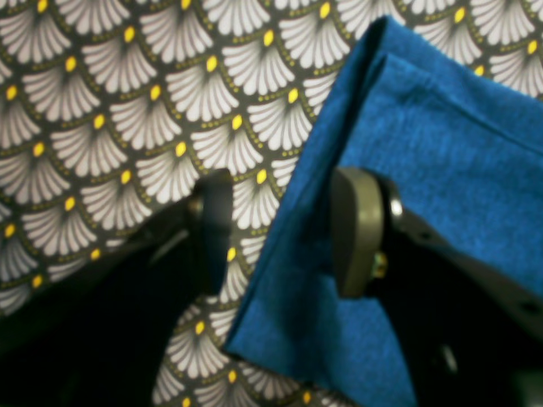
[request] What distance is the point at (x=3, y=130) from the camera at?
[A] 12.1 inches [B] 5.6 inches [C] 1.2 inches [D] 2.6 inches
[reply] B
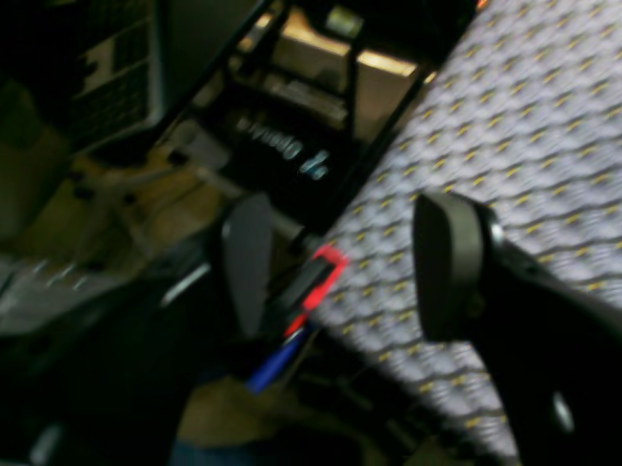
[request] What distance is the point at (x=405, y=267) from the camera at?
[A] 6.3 inches [B] 1.7 inches [C] 3.2 inches [D] 12.2 inches
[reply] D
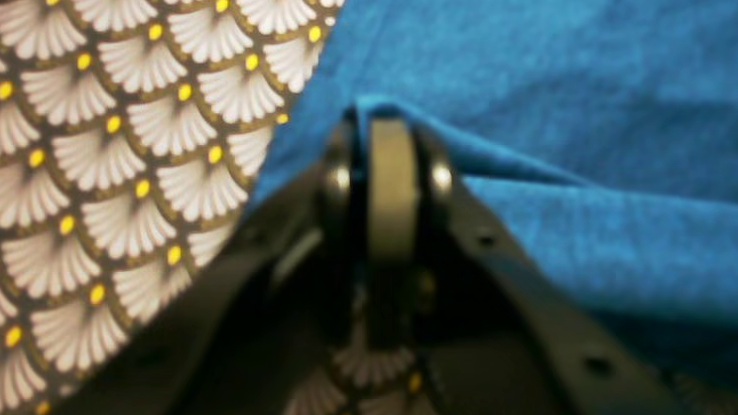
[request] What distance is the point at (x=350, y=17) from the camera at?
[A] 8.6 inches [B] 12.4 inches
[reply] A
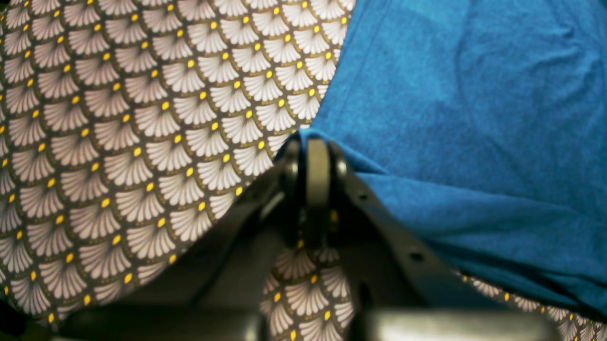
[request] What distance is the point at (x=415, y=31) from the camera at?
[A] 5.0 inches [B] 2.6 inches [C] 9.6 inches
[reply] C
